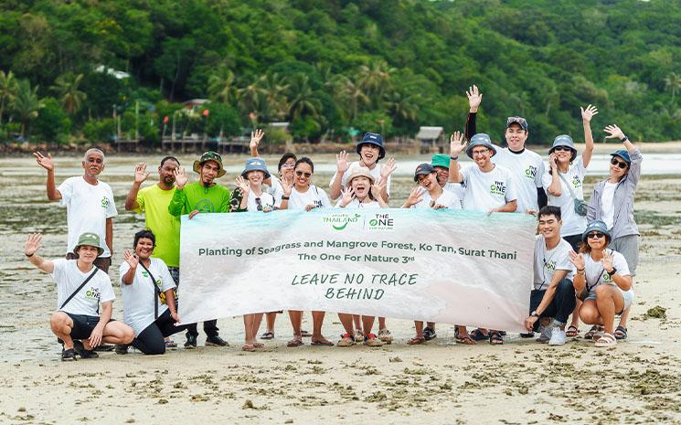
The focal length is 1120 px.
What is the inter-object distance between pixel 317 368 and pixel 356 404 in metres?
1.33

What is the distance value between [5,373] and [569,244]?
486 centimetres

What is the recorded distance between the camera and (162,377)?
8477mm

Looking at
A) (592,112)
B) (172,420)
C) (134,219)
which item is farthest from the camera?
(134,219)

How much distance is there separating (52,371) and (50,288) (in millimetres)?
6159

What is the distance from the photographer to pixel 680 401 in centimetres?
729

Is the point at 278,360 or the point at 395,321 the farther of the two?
the point at 395,321

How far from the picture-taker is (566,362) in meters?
8.73

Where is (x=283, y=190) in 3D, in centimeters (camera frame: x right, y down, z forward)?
(-51, -20, 1010)

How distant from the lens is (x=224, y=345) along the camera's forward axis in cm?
1012

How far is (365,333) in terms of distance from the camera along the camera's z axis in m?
9.99

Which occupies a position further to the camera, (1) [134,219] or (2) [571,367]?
(1) [134,219]

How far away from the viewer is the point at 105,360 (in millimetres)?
9289

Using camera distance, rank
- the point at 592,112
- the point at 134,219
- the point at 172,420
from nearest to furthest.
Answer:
1. the point at 172,420
2. the point at 592,112
3. the point at 134,219

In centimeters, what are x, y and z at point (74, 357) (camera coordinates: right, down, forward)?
(-221, 121, 927)

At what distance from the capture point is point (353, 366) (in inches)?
347

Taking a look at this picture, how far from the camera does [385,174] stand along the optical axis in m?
9.91

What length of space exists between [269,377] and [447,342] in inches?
88.6

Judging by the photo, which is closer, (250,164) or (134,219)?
(250,164)

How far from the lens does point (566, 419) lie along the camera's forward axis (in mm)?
6934

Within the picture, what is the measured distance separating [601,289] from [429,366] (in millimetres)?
1733

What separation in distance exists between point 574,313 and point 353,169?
2.39 metres

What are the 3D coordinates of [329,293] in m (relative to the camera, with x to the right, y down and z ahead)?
(-0.10, 0.71, 9.70)
